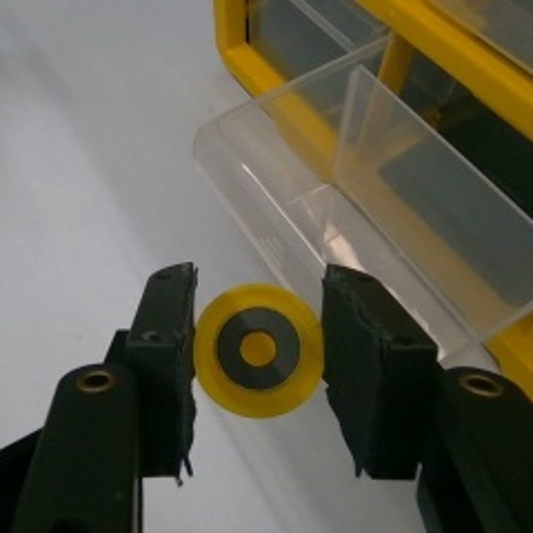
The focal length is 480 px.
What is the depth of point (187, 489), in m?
0.220
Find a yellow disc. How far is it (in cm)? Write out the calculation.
Position in the image: (258, 332)
Opposite edges: (258, 285), (258, 416)
Size in the image = 416 − 285 = 131 px
Actual size ≈ 2.4 cm
Distance from the camera = focal length × actual size ÷ size in the image = 480 × 2.4 ÷ 131 = 8.8 cm
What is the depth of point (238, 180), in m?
0.174
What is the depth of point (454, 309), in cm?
23.5
